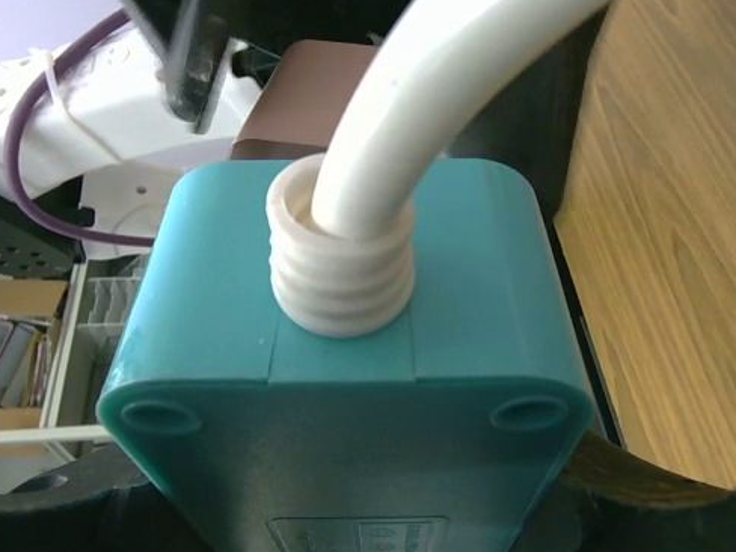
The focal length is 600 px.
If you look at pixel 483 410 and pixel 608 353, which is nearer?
pixel 483 410

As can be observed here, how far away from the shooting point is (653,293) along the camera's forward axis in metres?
0.317

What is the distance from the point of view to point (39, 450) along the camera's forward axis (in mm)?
2199

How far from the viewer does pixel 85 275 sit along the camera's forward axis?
2.384 metres

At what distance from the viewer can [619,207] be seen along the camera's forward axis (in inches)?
13.79

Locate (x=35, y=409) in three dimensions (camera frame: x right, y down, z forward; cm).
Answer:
(-118.5, 47.7, 214.6)

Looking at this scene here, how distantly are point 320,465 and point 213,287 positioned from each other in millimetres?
24

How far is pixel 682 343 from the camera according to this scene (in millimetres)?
295

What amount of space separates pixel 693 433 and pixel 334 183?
30.2 cm

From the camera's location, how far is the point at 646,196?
0.323 m

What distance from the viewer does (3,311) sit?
2.234 m

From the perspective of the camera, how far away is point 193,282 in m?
0.062

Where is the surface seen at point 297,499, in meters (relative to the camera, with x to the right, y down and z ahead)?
(-0.009, 0.029, 0.077)

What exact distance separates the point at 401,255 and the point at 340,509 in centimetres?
4.2

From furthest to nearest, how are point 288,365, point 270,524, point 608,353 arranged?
point 608,353 → point 270,524 → point 288,365

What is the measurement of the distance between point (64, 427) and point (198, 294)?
2315mm

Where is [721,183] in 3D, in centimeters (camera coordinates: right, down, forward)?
(16.1, -4.2, 26.3)

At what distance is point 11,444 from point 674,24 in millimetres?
2436

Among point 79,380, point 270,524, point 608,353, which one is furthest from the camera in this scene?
point 79,380

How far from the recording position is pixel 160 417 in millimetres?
60

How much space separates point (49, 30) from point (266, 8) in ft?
1.917

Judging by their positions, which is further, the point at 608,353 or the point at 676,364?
the point at 608,353
